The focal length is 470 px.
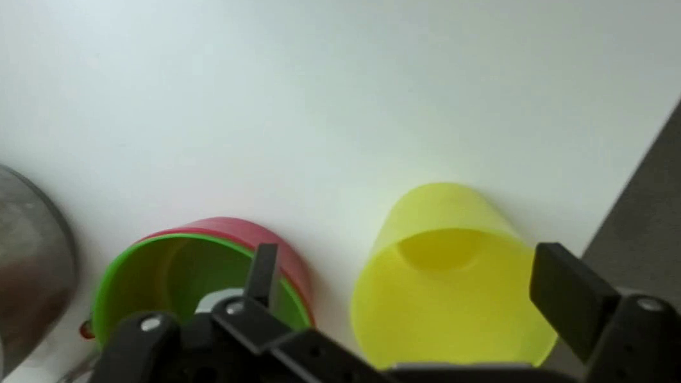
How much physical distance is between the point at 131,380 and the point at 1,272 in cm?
18.4

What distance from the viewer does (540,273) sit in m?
0.159

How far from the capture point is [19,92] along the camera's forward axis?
26.2 centimetres

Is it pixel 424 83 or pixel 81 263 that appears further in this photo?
pixel 81 263

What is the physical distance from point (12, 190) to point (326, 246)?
0.178 m

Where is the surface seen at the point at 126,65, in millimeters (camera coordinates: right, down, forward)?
(-115, -68, 249)

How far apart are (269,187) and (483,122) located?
4.58 inches

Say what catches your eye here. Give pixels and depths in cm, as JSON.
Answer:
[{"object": "green bowl", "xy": [206, 267], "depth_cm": 27.8}, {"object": "red bowl", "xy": [261, 232], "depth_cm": 25.7}, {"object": "yellow cup", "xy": [449, 293], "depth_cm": 24.2}]

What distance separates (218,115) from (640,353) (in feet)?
0.697

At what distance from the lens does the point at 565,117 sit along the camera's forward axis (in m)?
0.229

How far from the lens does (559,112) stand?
0.228 meters

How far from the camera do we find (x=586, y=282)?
0.433ft

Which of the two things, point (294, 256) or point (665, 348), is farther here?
point (294, 256)

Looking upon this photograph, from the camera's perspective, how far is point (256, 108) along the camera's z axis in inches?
9.70

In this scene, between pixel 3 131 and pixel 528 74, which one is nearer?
pixel 528 74

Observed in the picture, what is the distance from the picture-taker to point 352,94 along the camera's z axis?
238 millimetres

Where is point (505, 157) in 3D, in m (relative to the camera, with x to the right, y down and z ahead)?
(0.081, -0.017, 0.238)

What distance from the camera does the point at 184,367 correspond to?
0.108m
